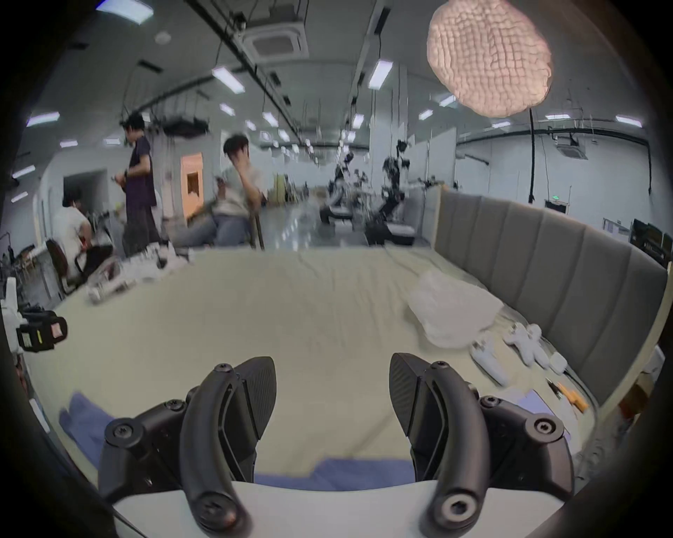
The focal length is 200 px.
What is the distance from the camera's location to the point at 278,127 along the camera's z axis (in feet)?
19.734

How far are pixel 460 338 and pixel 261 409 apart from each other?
461 mm

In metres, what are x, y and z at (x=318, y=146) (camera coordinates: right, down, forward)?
(-0.693, -4.643, 6.565)

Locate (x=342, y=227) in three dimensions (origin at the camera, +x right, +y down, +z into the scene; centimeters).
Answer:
(10.4, -75.6, 352.2)

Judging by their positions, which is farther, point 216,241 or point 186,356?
point 216,241

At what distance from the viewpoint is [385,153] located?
5.077 metres

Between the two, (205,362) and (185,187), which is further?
(185,187)

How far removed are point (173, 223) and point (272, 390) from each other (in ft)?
23.567

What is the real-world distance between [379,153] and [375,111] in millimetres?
1409

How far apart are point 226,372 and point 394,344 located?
1.329 ft

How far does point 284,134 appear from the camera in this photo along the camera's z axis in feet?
20.340

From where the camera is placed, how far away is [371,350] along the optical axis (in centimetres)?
39.9

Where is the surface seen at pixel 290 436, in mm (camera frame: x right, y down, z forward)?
(-69, 246, 222)

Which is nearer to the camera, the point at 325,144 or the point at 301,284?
the point at 301,284

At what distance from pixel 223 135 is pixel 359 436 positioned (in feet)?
26.263

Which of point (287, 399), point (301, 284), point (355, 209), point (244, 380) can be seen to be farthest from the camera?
point (355, 209)

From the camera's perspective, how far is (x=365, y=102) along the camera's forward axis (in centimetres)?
500.3

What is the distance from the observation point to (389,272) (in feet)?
2.539

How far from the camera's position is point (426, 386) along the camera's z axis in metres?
0.071

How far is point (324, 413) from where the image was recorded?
265 mm

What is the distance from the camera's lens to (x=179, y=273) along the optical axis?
68.3cm

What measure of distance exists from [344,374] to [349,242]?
2.708 meters

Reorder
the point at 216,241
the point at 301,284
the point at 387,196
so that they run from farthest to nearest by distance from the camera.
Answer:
the point at 387,196, the point at 216,241, the point at 301,284
